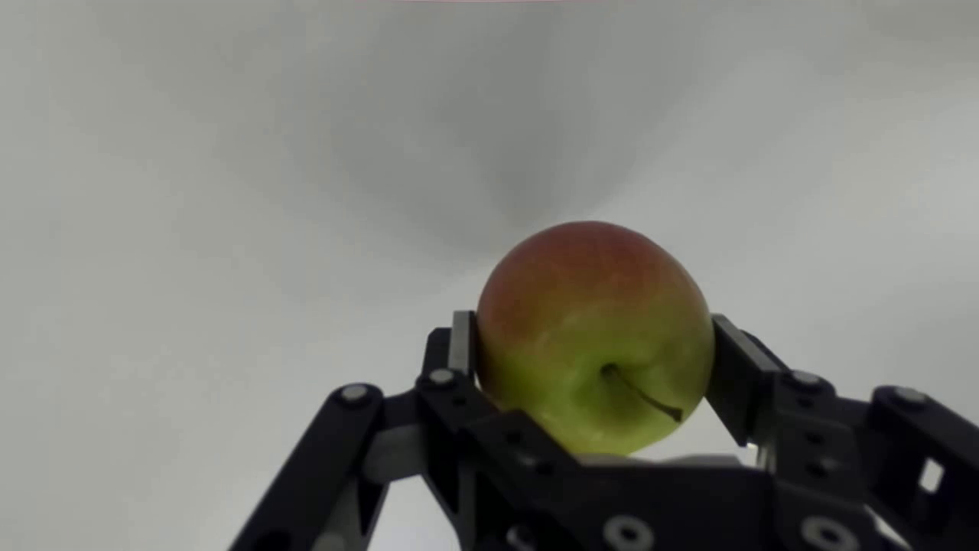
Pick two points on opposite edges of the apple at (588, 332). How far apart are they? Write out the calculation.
Actual span ≈ 6.8 cm
Opposite edges: (493, 272), (699, 402)
Span in pixels = √((699 - 493)² + (402 - 272)²) = 244 px
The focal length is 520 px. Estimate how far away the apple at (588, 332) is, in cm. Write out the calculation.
Distance from the camera = focal length × actual span / span in pixels = 520 × 6.8 / 244 = 14.5 cm
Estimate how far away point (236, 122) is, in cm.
18.3
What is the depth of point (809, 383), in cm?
12.0
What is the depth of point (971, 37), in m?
0.200
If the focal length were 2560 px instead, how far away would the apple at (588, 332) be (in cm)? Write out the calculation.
Distance from the camera = focal length × actual span / span in pixels = 2560 × 6.8 / 244 = 71.3 cm
